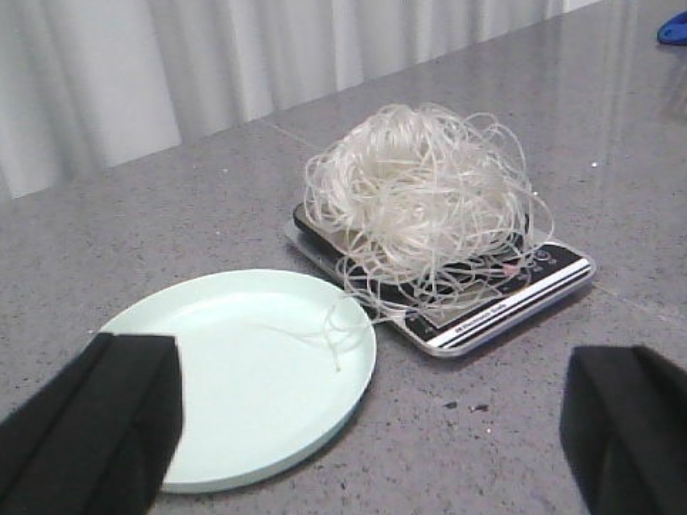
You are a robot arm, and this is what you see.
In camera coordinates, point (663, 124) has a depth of 0.696m.
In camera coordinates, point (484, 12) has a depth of 0.974m.
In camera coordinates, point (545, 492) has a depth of 0.345m.
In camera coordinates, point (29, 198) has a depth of 0.682m.
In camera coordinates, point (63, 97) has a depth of 0.716m.
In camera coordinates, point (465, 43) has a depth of 0.987m.
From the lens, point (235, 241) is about 0.579m away.
